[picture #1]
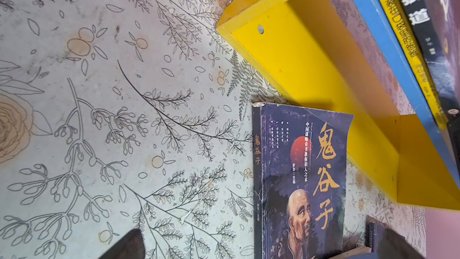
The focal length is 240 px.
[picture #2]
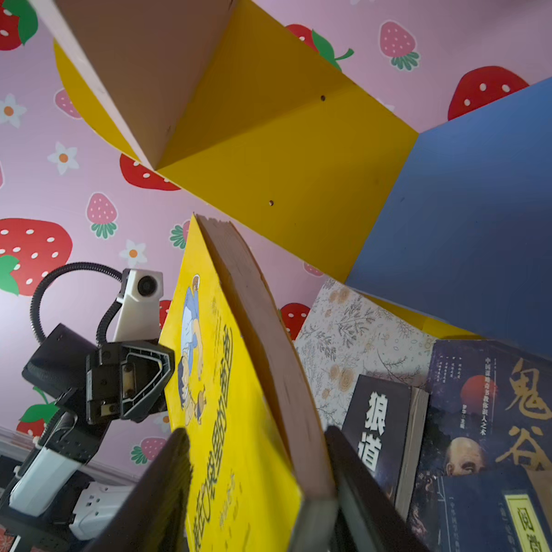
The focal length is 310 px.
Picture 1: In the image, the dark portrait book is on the right.
